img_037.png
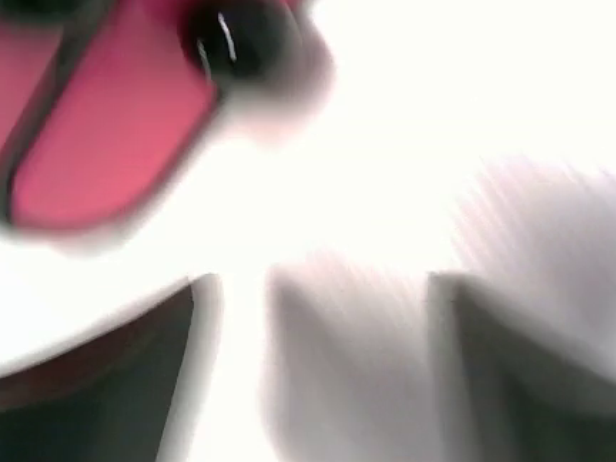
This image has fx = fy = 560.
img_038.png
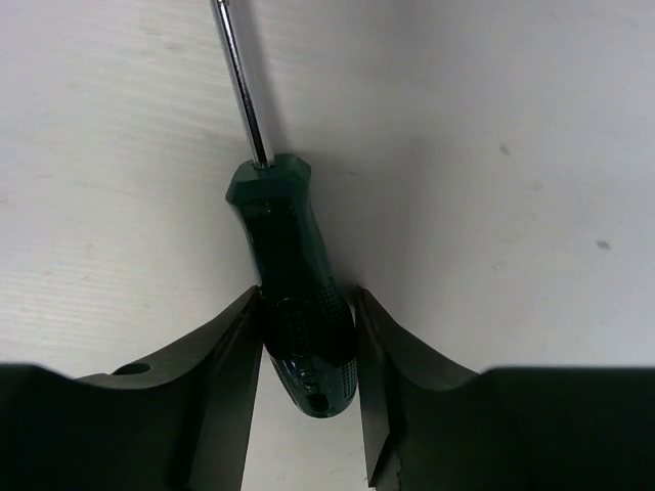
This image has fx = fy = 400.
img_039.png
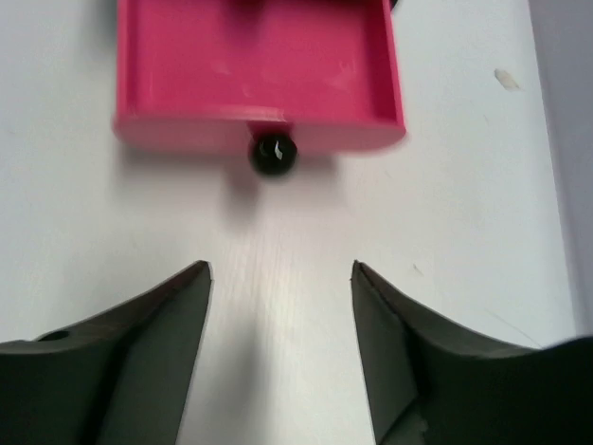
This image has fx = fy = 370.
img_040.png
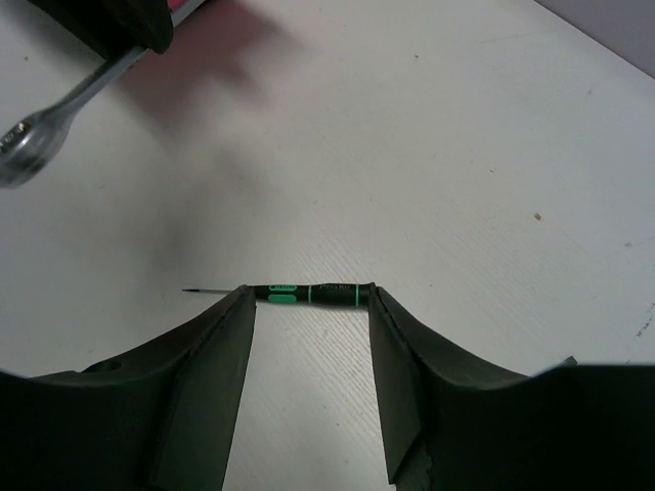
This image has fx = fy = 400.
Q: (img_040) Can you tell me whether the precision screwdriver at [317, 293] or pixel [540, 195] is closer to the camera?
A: precision screwdriver at [317, 293]
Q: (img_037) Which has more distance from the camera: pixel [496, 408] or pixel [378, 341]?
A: pixel [378, 341]
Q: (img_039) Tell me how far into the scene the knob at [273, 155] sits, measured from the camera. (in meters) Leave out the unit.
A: 0.226
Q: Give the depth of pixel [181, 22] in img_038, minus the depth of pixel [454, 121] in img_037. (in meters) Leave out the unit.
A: -0.060
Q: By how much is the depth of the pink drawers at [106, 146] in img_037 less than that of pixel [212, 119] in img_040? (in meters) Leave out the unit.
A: 0.207
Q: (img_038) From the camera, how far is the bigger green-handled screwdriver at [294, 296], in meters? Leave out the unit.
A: 0.125
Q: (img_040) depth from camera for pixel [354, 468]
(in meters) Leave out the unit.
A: 0.259
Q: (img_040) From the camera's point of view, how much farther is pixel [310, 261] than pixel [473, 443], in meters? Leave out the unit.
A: 0.267
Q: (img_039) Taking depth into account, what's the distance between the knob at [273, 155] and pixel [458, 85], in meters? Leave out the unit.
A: 0.269
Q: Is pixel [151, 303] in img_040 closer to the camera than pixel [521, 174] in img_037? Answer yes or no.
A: no
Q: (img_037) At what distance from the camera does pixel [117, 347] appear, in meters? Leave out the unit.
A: 0.095
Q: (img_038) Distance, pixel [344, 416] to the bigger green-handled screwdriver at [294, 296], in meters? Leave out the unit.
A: 0.109
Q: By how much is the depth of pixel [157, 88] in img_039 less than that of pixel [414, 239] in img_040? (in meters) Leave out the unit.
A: 0.100
